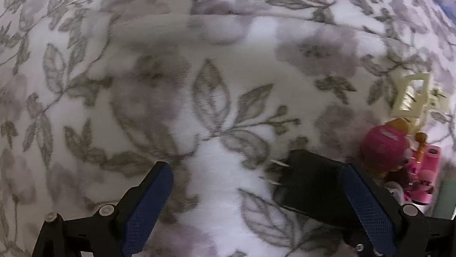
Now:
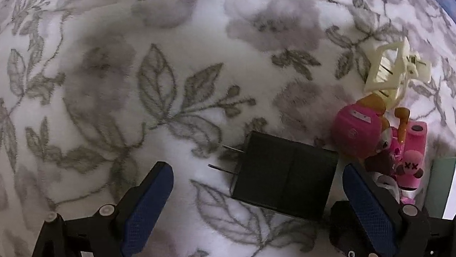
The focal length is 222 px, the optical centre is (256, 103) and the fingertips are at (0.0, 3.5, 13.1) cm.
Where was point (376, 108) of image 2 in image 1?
[401, 129]
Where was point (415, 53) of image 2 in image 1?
[437, 86]
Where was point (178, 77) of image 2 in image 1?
[232, 93]
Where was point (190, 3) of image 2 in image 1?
[245, 23]
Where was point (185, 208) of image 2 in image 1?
[230, 213]
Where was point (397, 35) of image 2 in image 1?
[422, 66]
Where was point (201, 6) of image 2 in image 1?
[256, 27]
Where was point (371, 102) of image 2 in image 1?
[397, 123]
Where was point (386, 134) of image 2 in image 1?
[407, 152]
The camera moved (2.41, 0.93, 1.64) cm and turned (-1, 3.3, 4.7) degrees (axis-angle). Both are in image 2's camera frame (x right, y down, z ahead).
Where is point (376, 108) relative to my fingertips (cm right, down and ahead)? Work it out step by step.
In image 1: (401, 129)
Lens distortion: too large to triangulate
Depth by eye ≈ 12.8 cm
Right of the camera ≈ 7.8 cm
Down from the camera ≈ 0.4 cm
Offset = (right, down, depth) - fingertips = (7.8, 0.4, 12.8) - (0.0, 3.5, 13.1) = (7.8, -3.1, -0.3) cm
Between the fingers? no
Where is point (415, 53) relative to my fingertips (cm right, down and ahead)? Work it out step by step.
In image 1: (437, 86)
Lens distortion: too large to triangulate
Depth by eye ≈ 13.5 cm
Right of the camera ≈ 12.2 cm
Down from the camera ≈ -3.8 cm
Offset = (right, down, depth) - fingertips = (12.2, -3.8, 13.5) - (0.0, 3.5, 13.1) = (12.2, -7.3, 0.4) cm
Between the fingers? no
